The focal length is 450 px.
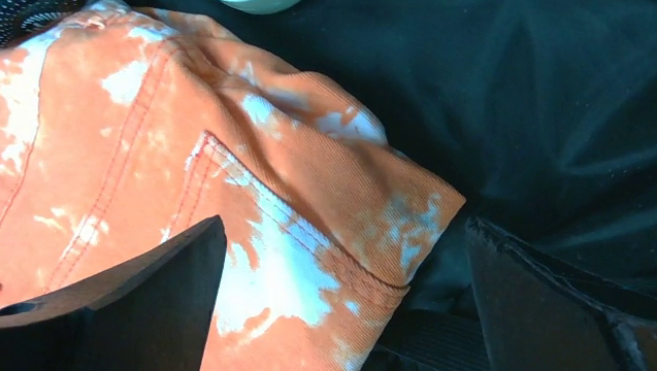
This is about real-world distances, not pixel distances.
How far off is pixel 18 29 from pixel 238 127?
0.450 feet

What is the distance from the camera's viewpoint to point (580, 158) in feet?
0.584

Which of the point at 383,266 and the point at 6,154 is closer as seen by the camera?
the point at 383,266

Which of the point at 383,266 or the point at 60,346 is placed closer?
the point at 60,346

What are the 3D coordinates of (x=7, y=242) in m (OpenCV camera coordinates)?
(-0.168, 0.030, 0.240)

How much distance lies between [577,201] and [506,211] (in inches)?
1.10

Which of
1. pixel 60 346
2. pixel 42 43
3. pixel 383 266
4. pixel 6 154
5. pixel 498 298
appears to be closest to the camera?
pixel 60 346

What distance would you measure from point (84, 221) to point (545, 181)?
0.219 metres

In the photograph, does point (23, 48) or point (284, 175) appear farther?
point (23, 48)

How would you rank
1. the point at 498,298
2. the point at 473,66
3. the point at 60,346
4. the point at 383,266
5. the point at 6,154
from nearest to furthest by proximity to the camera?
the point at 60,346, the point at 498,298, the point at 383,266, the point at 473,66, the point at 6,154

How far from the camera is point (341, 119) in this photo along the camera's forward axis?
6.91 inches

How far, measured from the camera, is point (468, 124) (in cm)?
19.8

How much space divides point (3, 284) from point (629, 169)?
304 millimetres

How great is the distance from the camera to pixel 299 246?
0.174 meters

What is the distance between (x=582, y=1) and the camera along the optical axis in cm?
15.7

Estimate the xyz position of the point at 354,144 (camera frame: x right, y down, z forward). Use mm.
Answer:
(10, -15, 169)

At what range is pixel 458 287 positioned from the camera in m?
0.193

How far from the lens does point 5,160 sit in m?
0.239

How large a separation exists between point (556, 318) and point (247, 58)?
0.532ft

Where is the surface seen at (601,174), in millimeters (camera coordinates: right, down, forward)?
(110, -4, 174)

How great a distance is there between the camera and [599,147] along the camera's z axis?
0.174 m

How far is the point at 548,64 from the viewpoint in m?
0.174

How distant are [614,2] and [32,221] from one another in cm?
28.0
